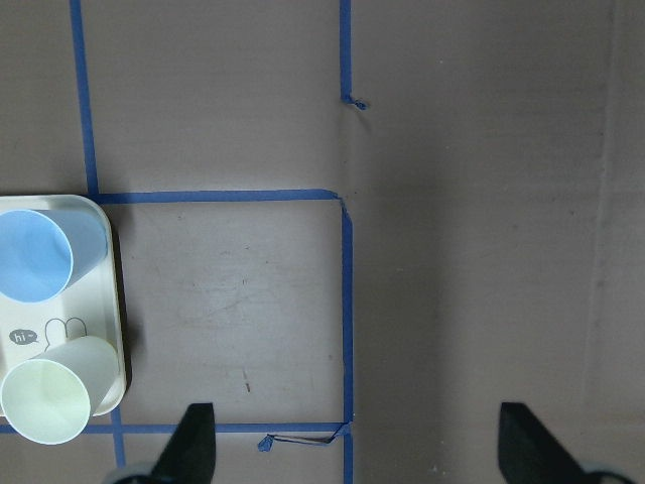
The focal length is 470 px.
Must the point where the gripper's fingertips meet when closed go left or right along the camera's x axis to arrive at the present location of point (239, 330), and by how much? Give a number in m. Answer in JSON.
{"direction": "left", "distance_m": 0.098}

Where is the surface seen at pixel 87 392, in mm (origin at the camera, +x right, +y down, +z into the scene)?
(-198, 124, 388)

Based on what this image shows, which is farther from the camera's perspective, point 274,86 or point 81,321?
point 81,321

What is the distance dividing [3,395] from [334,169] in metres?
0.345

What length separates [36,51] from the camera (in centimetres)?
42.3

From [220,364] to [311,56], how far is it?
0.310 m

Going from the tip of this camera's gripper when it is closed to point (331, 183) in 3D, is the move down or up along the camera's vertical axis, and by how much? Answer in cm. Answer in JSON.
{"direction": "up", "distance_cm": 11.5}

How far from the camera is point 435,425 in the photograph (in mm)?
482

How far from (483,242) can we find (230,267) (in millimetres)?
246

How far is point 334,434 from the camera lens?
1.588 ft

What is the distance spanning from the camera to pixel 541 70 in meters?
0.421

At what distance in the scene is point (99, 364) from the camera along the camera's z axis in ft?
1.394

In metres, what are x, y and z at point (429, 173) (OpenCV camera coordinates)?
(0.098, -0.066, 0.438)

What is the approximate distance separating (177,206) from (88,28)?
176mm

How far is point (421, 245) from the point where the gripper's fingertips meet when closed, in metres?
0.306

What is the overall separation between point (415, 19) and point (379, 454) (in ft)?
1.397

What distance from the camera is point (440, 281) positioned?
0.456 m

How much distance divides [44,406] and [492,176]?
1.525 ft

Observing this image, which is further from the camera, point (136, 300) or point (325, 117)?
point (136, 300)

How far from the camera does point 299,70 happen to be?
42.3 cm

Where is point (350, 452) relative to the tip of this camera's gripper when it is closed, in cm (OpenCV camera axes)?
(1.4, 16.0, 32.8)

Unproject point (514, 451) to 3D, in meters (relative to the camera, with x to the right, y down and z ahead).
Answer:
(0.055, 0.060, 0.134)

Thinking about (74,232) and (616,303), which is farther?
(616,303)

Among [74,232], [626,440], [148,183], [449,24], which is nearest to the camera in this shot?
[74,232]

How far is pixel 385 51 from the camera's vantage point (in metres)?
0.420

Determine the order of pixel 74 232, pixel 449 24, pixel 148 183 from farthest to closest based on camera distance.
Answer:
pixel 148 183
pixel 449 24
pixel 74 232

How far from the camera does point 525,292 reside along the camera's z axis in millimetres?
457
